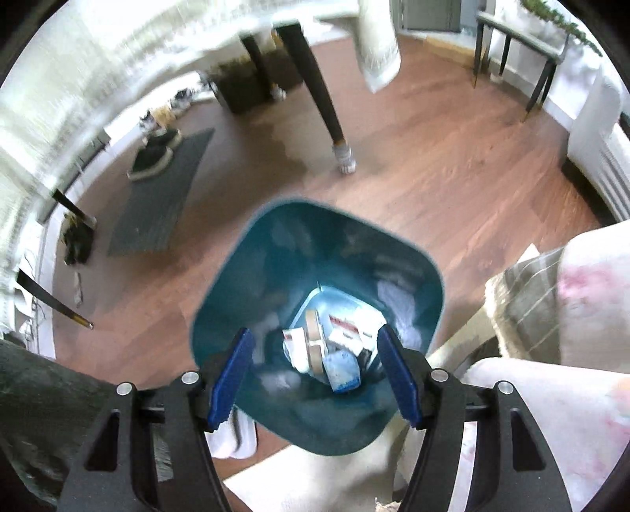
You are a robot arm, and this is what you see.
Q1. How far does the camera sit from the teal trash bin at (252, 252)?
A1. I'd say 28.6 cm.

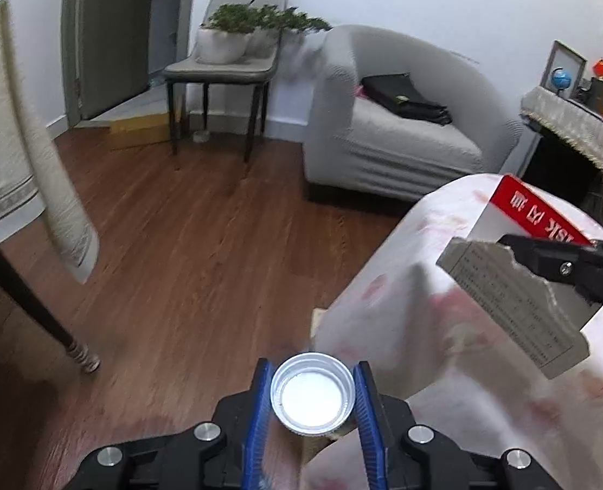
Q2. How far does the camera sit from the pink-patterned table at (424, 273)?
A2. I'd say 20.6 cm.

